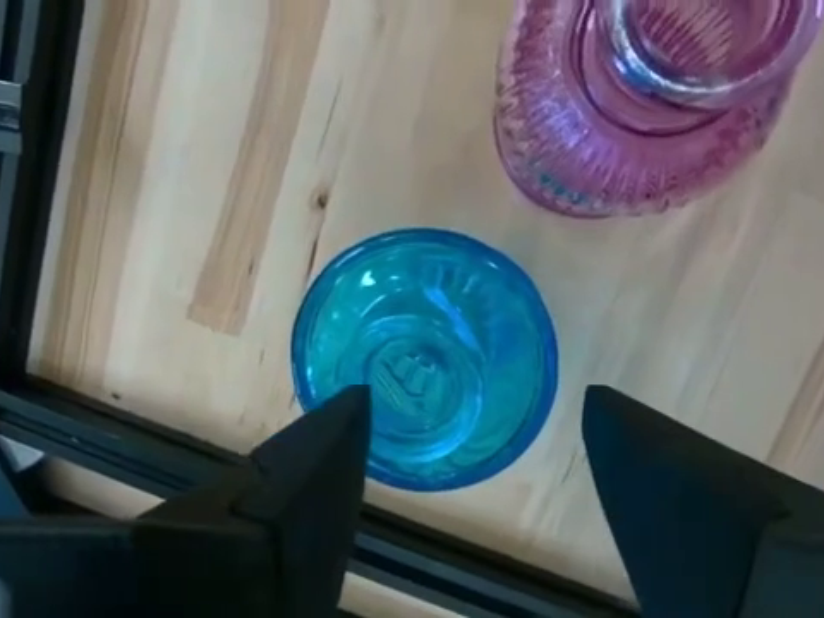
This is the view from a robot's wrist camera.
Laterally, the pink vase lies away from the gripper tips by 2.0 cm right.
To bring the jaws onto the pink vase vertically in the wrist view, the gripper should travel 5.9 cm up.
